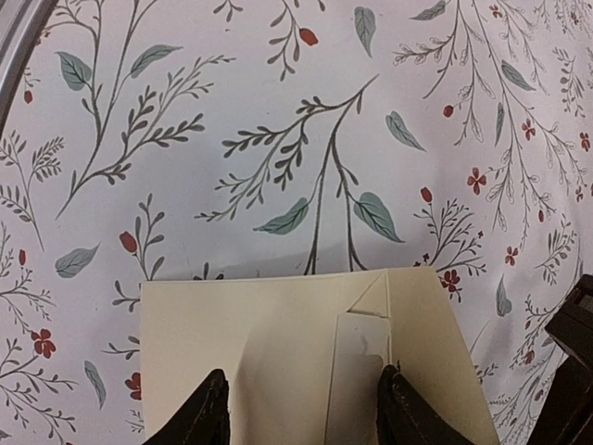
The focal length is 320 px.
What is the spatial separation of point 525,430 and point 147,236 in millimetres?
323

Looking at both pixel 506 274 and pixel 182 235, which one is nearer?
pixel 182 235

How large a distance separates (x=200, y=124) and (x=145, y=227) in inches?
2.11

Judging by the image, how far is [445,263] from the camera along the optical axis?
15.6cm

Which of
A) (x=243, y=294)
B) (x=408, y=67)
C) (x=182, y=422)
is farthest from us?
(x=408, y=67)

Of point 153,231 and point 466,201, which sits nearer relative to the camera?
point 153,231

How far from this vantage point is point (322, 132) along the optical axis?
144mm

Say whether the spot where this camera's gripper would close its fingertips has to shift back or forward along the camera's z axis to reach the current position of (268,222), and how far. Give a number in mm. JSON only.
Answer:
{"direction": "forward", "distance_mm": 49}

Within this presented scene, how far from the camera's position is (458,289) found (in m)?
0.159

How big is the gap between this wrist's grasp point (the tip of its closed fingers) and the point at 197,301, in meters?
0.060

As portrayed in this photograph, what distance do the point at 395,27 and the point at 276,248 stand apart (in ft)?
0.443

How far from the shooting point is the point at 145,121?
0.132 meters

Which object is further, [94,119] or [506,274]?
[506,274]

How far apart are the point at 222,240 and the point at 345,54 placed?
10.9 centimetres

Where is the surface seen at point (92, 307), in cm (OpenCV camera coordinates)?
(-10.3, 4.4, 13.2)

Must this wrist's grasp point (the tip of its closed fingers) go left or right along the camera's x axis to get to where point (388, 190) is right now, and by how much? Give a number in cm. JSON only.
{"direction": "right", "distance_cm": 4.3}

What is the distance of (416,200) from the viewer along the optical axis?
0.152m

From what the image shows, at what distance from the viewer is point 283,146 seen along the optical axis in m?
0.142

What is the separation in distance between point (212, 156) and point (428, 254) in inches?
4.63

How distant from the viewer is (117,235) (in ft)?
0.435

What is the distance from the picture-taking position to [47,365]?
5.06 inches

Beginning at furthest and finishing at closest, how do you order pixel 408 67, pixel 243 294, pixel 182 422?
pixel 408 67, pixel 243 294, pixel 182 422

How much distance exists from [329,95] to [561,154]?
0.578ft

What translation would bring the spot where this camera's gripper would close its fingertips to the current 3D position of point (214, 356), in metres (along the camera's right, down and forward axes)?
(-0.035, 0.003, 0.025)

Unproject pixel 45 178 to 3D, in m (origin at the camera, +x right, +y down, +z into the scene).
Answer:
(-0.128, -0.021, 0.125)

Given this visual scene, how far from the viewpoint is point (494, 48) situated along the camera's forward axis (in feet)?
0.514

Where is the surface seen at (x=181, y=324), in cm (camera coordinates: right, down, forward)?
(-5.1, 4.5, 12.8)
